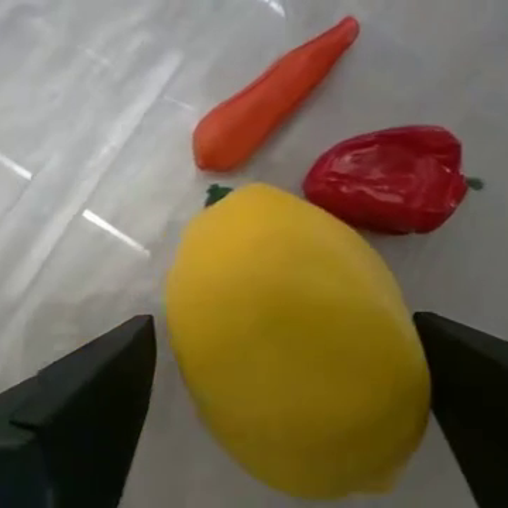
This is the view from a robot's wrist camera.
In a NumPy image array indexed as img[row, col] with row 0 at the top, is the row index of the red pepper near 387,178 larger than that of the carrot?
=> Yes
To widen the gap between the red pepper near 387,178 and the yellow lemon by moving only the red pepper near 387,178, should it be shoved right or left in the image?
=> Right
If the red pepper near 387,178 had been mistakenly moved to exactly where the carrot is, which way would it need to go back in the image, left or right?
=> Right
